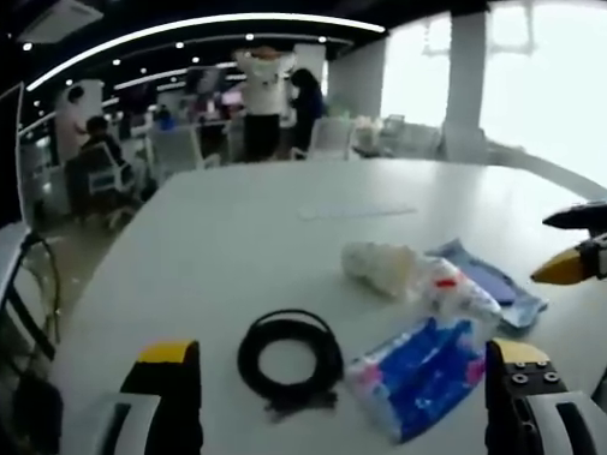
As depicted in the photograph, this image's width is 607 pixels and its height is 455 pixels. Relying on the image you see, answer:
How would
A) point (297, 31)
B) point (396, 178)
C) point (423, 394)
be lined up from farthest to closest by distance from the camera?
point (297, 31)
point (396, 178)
point (423, 394)

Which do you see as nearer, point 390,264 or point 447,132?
point 390,264

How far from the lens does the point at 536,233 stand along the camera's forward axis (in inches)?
18.83

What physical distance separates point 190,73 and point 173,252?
2956 millimetres

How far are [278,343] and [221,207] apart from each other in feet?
1.46

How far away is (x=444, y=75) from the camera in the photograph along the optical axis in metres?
2.54

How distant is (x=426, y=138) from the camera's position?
94.29 inches

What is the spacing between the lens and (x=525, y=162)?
5.293 ft

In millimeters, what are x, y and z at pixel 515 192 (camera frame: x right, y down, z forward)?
(901, -165, 815)

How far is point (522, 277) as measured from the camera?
32.6 cm

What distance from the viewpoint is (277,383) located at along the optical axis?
209 mm

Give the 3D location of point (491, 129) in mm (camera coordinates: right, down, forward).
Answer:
(1905, -1073, 1987)

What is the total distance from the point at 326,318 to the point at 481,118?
2890 millimetres

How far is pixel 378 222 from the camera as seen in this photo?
1.749 ft

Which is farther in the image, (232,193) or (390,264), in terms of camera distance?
(232,193)

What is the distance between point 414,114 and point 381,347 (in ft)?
12.70

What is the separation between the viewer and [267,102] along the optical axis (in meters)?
1.89

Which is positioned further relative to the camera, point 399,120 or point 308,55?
point 308,55

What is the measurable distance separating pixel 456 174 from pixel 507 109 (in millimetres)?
1749

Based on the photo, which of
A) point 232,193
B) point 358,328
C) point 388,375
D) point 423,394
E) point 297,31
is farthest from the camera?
point 297,31

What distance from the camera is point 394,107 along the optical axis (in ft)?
12.12

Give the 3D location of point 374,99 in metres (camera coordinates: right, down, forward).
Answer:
(1.240, -2.413, 4.190)

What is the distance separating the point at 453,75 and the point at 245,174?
2963 mm
